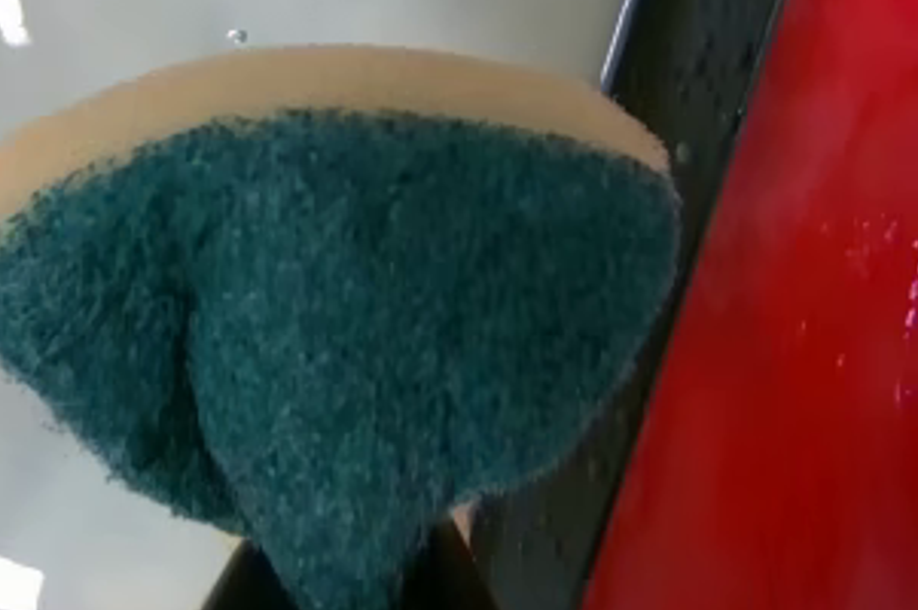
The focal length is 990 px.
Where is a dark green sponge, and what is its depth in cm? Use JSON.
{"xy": [318, 306], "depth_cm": 7.4}
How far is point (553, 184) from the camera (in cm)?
7.6
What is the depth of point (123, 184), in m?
0.07
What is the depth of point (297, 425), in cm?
7.5
